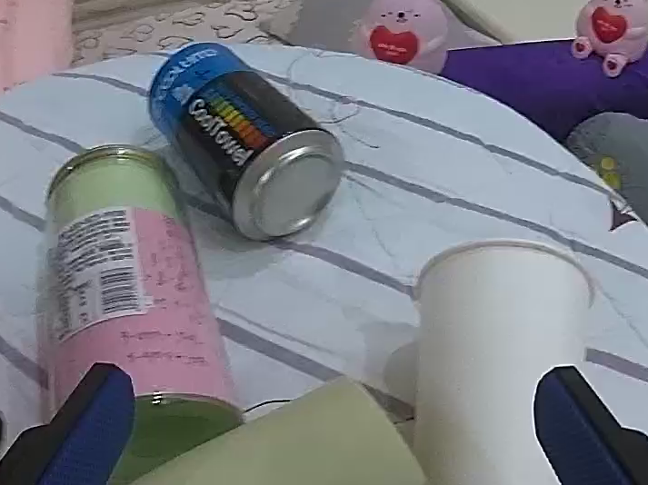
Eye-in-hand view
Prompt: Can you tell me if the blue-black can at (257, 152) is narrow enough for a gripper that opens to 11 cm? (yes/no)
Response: Yes

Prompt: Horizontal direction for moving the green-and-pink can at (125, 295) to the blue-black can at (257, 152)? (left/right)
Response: Right

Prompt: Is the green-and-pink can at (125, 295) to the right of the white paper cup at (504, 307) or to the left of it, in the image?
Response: Left

